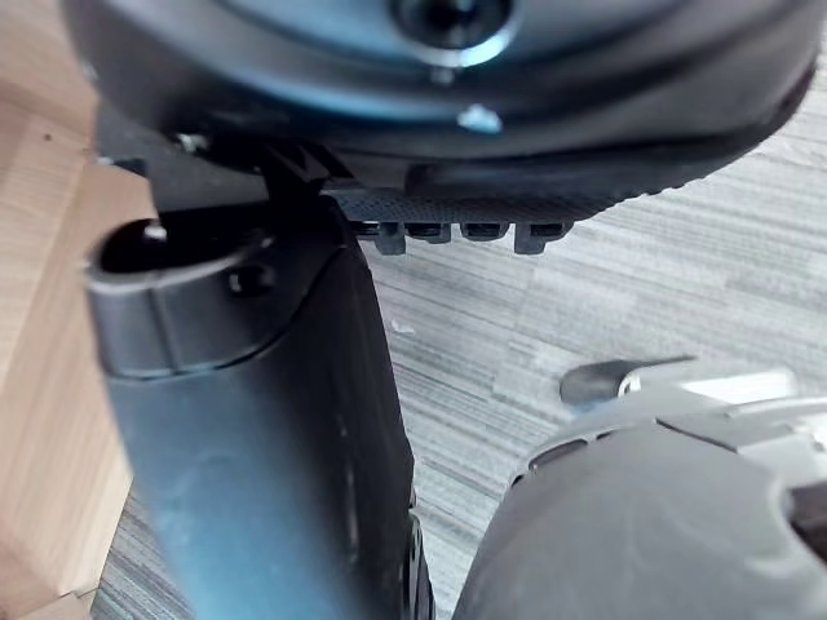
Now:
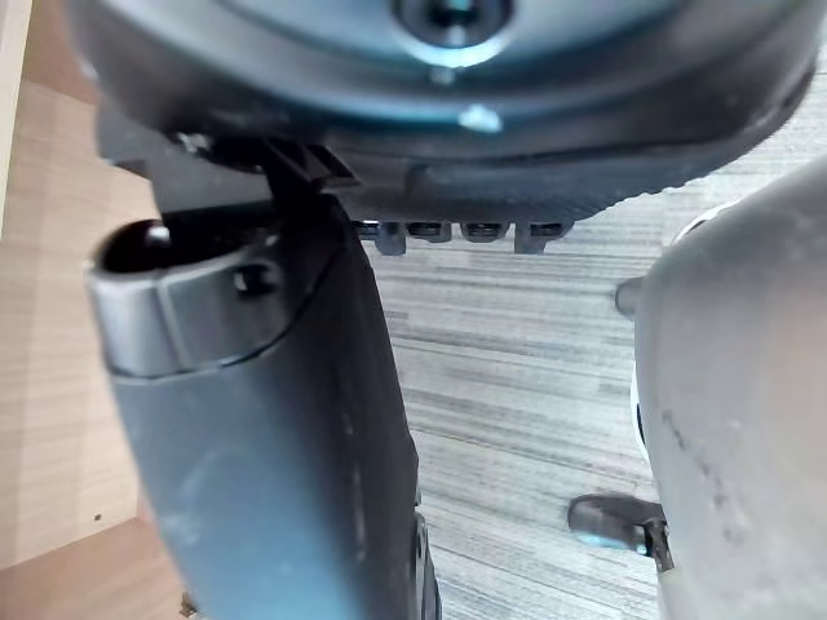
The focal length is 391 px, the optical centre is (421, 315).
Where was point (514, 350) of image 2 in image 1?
hidden
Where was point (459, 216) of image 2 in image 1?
on the gripper
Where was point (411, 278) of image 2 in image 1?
hidden
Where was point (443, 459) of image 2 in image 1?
hidden
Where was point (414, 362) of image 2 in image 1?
hidden
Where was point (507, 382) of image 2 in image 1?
hidden
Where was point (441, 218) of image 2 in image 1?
on the gripper
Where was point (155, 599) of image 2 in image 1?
out of view
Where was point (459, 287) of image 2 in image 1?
hidden
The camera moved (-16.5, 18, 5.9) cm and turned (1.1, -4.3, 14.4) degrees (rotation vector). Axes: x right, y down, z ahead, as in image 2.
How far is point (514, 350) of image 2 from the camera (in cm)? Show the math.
Match in image 1: hidden, so can't triangulate
Depth by eye ≈ 63.6 cm
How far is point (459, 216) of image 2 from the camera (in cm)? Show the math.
Match in image 1: it moves with the camera, so can't triangulate
Depth by eye ≈ 8.6 cm
